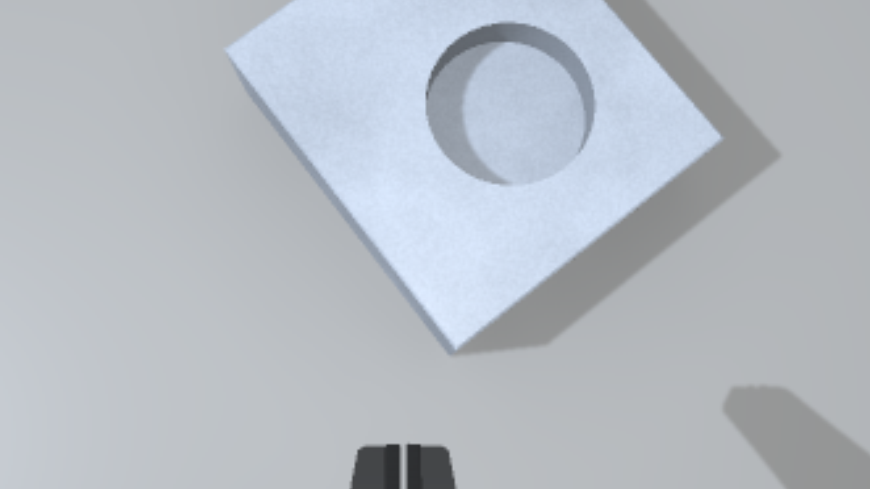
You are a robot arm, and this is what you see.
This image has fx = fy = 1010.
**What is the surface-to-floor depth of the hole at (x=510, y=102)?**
1.1 centimetres

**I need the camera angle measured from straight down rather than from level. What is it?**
8 deg

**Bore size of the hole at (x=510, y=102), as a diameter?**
3.3 centimetres

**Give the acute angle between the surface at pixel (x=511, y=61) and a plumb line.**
90 deg

